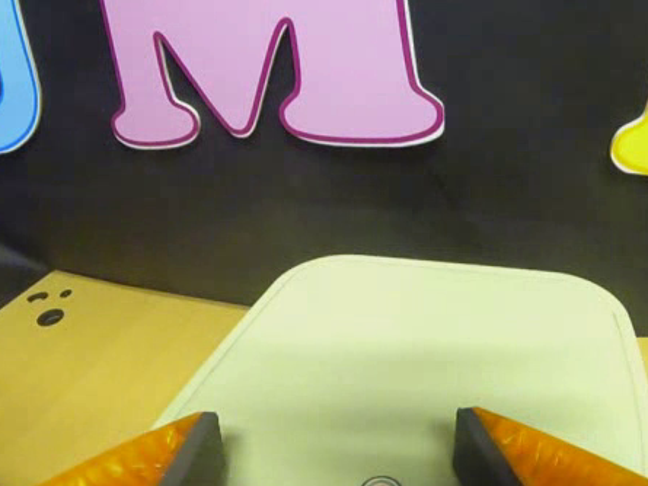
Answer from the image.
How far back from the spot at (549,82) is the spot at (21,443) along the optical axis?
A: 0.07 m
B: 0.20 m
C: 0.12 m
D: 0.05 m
C
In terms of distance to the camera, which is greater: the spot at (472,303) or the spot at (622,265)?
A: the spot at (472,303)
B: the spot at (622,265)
B
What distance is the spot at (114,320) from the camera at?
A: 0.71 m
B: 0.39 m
A
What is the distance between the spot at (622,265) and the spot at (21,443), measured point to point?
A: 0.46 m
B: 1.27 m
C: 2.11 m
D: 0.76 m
D
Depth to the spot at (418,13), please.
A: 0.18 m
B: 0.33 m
B
